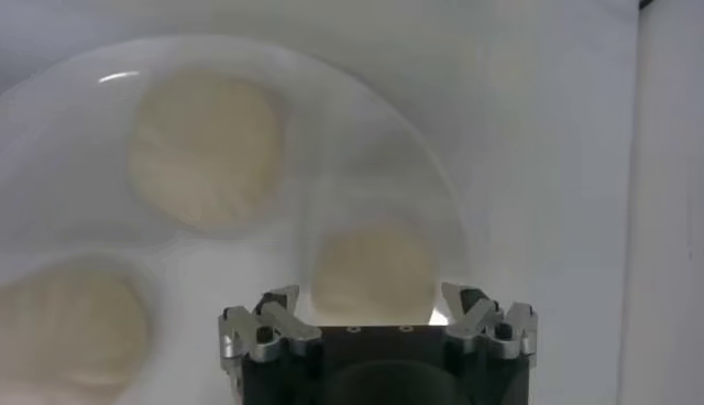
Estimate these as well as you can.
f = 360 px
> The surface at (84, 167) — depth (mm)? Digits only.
190
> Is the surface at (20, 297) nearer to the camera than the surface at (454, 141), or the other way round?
surface at (20, 297)
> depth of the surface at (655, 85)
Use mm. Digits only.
311
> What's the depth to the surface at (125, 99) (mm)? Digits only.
188
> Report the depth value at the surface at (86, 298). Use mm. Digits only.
195
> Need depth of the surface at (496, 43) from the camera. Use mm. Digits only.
273
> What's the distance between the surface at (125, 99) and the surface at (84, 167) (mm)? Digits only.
42
